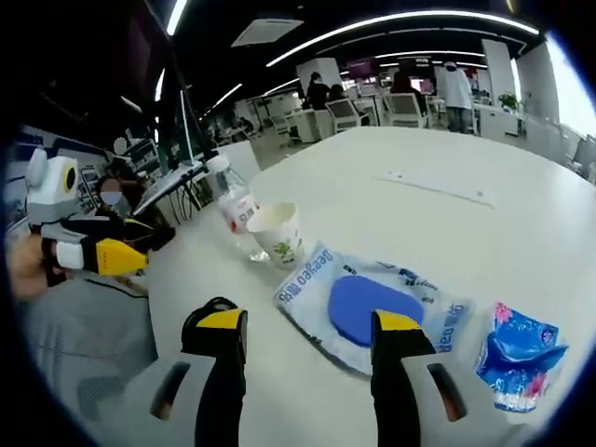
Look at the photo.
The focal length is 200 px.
Q1. Give the bottle's coordinates in the camera frame, in mm, with axes x right, y down, z forward.
A1. (-95, -30, 258)

Q2. Assuming the axes x right, y down, z forward, what is the location of the paper cup in mm relative to the camera?
A2. (-29, 5, 238)

